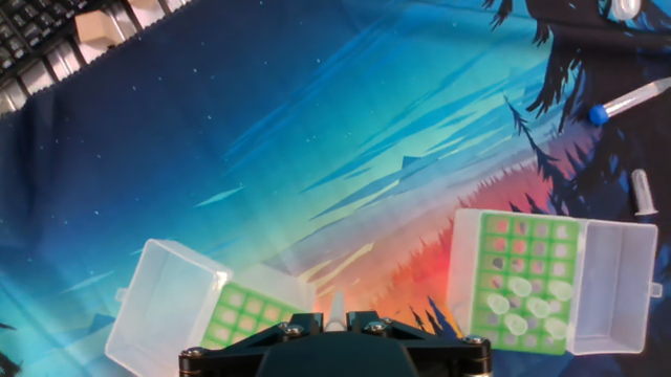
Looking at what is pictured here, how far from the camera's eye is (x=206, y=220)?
0.575m

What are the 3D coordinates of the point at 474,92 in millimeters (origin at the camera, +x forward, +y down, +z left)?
(560, -121, -159)

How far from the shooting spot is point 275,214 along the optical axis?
1.877ft

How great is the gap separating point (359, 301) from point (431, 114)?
240mm

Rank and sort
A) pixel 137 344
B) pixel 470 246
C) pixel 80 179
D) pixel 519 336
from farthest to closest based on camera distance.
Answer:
pixel 80 179
pixel 137 344
pixel 470 246
pixel 519 336

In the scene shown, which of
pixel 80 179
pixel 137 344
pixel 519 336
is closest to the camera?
pixel 519 336

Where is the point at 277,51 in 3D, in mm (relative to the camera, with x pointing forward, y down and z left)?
(567, -171, 75)

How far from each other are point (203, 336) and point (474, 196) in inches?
13.30

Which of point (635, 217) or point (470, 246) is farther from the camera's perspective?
point (635, 217)

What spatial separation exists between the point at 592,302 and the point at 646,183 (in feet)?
0.515

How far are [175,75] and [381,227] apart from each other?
0.307 m

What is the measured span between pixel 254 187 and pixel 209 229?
7.5 cm

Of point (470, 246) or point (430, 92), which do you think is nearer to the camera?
point (470, 246)

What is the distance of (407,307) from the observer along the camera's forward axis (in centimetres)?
57.1

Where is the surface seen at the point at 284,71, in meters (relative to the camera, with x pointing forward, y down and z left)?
(0.567, -0.148, 0.066)

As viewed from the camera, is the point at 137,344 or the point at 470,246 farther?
the point at 137,344

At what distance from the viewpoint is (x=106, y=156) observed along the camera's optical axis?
1.890 feet

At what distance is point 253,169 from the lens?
1.875ft

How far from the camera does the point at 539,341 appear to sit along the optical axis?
1.408 ft

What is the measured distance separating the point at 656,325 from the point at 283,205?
0.468 meters

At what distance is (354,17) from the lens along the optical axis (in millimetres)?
562

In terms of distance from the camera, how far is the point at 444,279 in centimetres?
56.8

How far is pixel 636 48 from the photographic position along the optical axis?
545 mm
